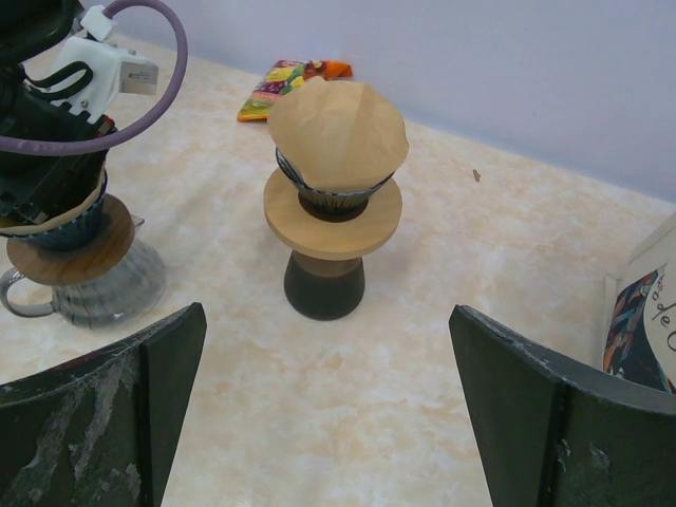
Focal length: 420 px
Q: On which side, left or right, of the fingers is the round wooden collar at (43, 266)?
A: Hmm, left.
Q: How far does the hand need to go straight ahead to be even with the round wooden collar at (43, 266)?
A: Close to 13.2 centimetres.
